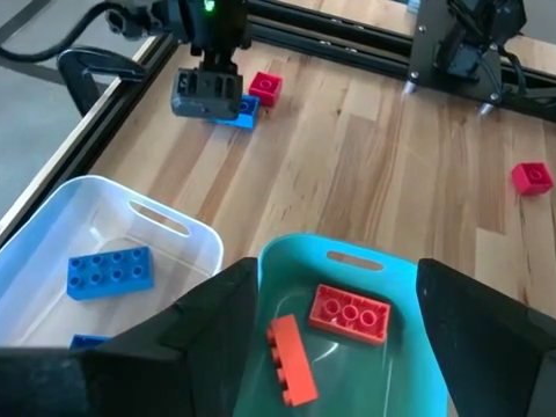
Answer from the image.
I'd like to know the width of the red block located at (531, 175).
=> 3.9 cm
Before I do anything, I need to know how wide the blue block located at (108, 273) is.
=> 3.7 cm
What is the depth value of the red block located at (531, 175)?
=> 41.6 cm
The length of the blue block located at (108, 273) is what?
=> 6.6 cm
